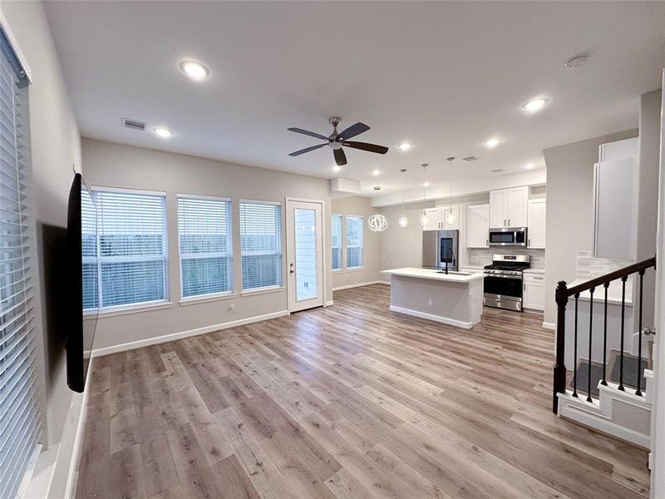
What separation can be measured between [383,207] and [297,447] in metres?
8.04

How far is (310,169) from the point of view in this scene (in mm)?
5262

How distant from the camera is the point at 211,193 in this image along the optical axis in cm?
457

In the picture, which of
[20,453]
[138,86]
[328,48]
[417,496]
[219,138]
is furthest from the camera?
[219,138]

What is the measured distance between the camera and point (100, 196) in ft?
12.0

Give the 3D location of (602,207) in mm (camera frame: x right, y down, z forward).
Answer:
(2880, -448, 2945)

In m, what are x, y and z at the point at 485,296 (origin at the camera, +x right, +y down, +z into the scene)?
(3.34, 1.02, 6.01)

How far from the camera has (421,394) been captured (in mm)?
2689

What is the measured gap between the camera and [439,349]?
147 inches

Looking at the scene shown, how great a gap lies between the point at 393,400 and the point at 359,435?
0.58 metres

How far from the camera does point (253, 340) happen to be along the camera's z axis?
4.18 meters

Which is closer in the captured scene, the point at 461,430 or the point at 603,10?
the point at 603,10

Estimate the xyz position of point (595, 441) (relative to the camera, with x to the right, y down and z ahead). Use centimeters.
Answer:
(196, 142, 205)

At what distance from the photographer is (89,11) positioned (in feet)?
5.41

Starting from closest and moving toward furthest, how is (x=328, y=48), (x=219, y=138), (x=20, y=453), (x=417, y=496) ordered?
(x=20, y=453) → (x=417, y=496) → (x=328, y=48) → (x=219, y=138)

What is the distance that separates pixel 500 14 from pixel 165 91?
8.76 ft

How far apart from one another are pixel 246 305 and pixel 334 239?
3.94 metres

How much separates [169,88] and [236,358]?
10.0 ft

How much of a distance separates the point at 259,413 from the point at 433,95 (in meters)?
3.34

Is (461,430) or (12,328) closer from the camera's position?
(12,328)

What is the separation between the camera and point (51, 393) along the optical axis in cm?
137

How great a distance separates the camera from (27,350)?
1.14 metres

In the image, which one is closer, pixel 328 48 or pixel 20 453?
pixel 20 453
